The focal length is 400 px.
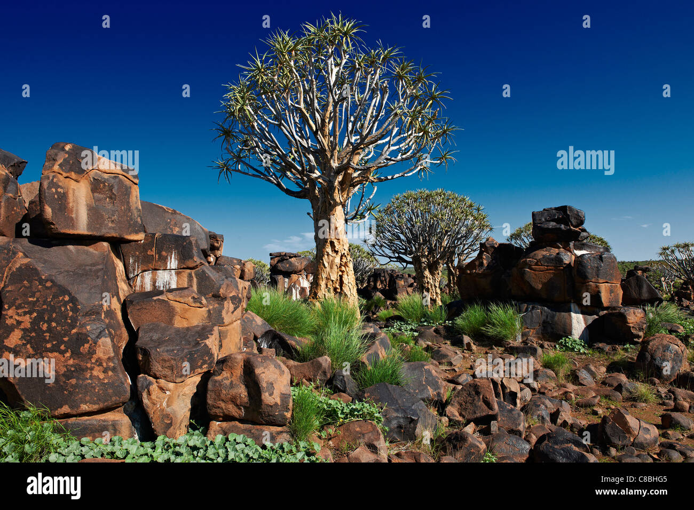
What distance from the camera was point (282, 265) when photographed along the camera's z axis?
18.4 meters

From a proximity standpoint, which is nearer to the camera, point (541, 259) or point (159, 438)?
point (159, 438)

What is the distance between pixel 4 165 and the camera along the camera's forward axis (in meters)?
4.74

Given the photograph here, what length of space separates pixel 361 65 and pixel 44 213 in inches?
347

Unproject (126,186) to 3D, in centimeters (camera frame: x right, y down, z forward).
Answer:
(-253, -79, 457)

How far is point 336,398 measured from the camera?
198 inches

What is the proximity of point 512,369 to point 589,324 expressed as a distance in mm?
3667

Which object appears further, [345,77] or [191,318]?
[345,77]

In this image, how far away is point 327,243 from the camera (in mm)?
10695

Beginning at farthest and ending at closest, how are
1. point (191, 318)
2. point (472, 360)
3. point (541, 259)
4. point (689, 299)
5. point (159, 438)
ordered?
point (689, 299)
point (541, 259)
point (472, 360)
point (191, 318)
point (159, 438)

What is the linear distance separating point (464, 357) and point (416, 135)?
6065mm

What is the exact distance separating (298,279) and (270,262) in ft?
5.32

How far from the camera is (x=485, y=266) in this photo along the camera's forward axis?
1179 centimetres

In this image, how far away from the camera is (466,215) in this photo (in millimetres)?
21062

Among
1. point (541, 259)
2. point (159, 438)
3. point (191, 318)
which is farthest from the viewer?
point (541, 259)

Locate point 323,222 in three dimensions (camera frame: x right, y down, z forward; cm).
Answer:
(-64, -88, 1080)

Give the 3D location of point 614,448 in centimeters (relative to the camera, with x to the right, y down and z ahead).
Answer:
(318, 230, 473)

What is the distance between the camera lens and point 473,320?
10.4 meters

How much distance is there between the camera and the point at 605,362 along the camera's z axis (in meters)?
8.68

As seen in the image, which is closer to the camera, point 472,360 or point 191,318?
point 191,318

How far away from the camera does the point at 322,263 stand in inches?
424

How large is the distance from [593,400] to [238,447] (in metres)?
5.68

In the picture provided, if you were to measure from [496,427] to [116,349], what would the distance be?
14.9 ft
